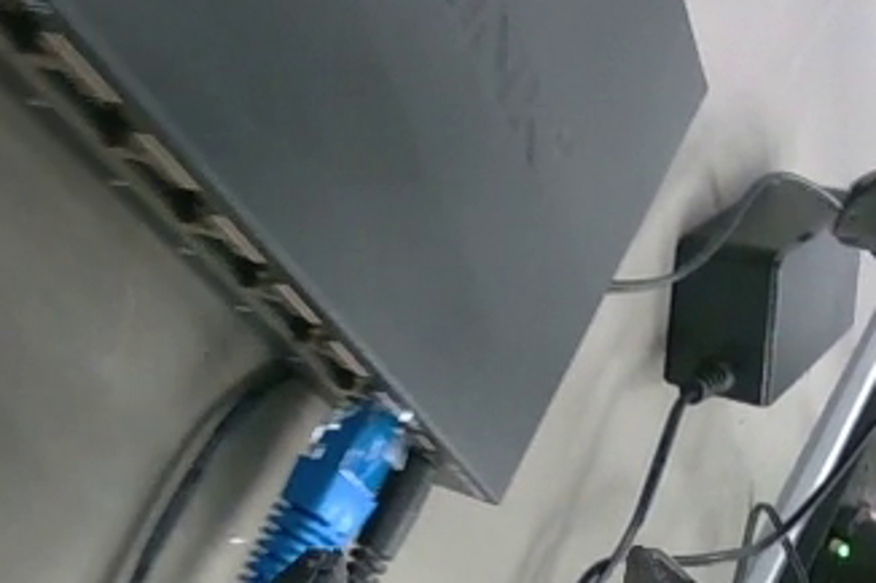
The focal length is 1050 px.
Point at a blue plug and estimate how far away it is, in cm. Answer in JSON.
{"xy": [329, 490], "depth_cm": 16.1}
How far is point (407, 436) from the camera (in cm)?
17.0
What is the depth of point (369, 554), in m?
0.176
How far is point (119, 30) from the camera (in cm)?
10.3
